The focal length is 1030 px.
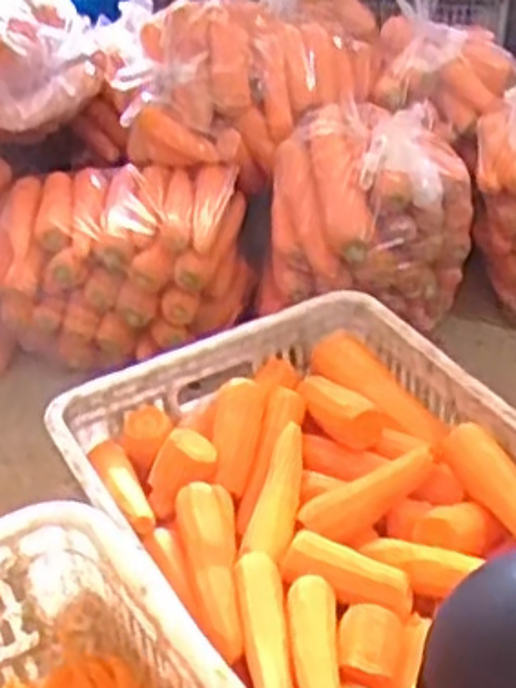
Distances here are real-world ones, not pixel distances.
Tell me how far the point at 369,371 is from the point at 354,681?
1.258ft

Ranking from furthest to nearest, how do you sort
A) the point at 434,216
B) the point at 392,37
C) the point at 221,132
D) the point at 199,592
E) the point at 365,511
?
the point at 392,37, the point at 221,132, the point at 434,216, the point at 365,511, the point at 199,592

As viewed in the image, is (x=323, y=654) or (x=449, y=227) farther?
(x=449, y=227)

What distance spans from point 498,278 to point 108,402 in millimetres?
676

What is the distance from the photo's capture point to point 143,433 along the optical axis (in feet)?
3.24

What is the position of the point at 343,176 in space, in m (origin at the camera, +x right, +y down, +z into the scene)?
(0.110, -0.214, 1.329)

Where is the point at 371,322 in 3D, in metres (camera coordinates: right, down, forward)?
(0.117, -0.022, 1.064)

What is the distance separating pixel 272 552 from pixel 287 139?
0.75 m

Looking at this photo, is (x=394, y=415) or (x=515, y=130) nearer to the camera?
(x=394, y=415)

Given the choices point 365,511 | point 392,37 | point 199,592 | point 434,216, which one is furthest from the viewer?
point 392,37

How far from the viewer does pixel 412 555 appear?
0.83 m

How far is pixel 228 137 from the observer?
1.47 m

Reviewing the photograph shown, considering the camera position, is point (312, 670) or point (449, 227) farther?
point (449, 227)

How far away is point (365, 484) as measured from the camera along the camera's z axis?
2.953ft

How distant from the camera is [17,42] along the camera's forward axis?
144.6cm

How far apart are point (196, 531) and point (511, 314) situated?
78.6cm

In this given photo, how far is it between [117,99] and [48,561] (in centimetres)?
93.8

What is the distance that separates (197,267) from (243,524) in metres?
0.54

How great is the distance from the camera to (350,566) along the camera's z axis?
0.81 meters

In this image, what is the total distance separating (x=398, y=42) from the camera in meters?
1.70

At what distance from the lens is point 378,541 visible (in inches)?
33.79

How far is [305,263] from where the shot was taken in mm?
1371

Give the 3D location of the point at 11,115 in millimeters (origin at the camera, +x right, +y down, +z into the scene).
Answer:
(-348, -323, 1500)
